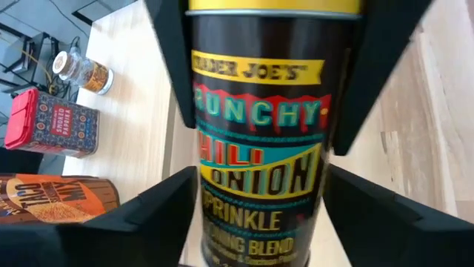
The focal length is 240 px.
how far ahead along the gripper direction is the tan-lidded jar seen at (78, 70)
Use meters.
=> 0.215 m forward.
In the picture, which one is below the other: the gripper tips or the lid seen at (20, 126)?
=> In the picture, the gripper tips are below the lid seen at (20, 126).
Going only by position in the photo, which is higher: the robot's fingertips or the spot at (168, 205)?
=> The robot's fingertips are higher in the photo.
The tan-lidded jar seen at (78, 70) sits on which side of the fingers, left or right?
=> The tan-lidded jar seen at (78, 70)? left.
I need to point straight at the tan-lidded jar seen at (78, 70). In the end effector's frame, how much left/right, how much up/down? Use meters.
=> You'd move 0.215 m left and 0.031 m up.
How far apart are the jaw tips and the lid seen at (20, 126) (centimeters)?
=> I estimate 29.3 cm.
